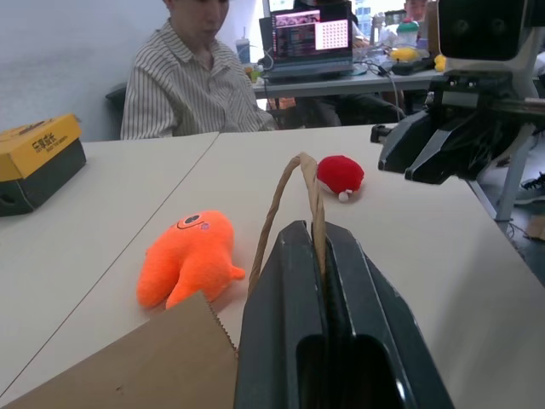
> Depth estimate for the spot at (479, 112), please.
Maybe 19 cm.
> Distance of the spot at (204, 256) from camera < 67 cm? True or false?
true
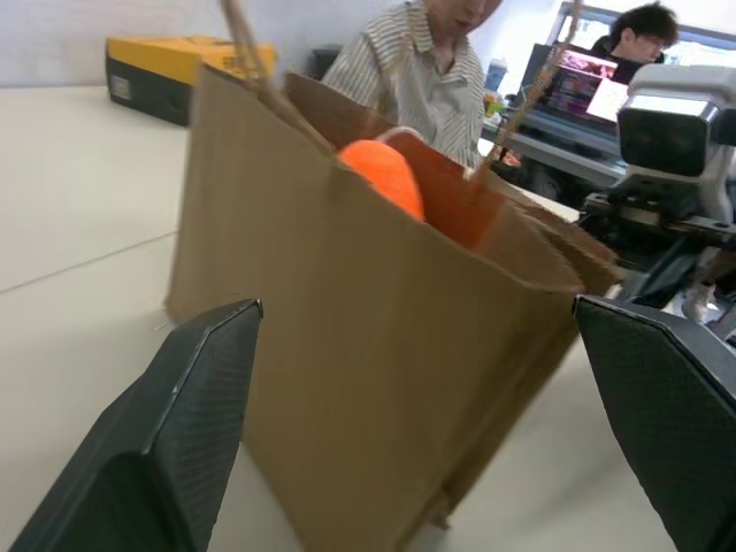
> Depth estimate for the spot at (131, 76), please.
Maybe 60 cm.
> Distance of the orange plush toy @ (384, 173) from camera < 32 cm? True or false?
true
